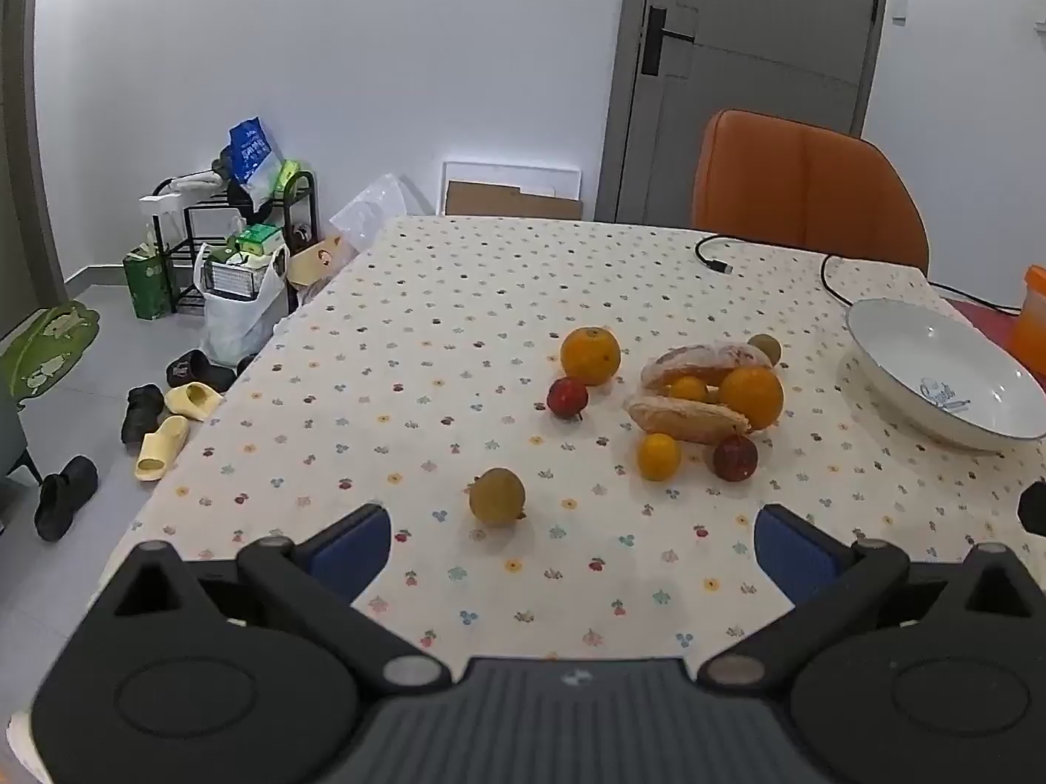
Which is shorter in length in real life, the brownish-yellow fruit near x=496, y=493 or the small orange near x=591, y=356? brownish-yellow fruit
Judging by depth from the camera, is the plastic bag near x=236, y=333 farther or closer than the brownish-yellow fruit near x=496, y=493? farther
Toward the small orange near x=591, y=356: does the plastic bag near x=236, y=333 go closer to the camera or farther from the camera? closer
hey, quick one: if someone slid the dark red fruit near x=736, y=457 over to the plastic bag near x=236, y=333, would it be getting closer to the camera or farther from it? farther
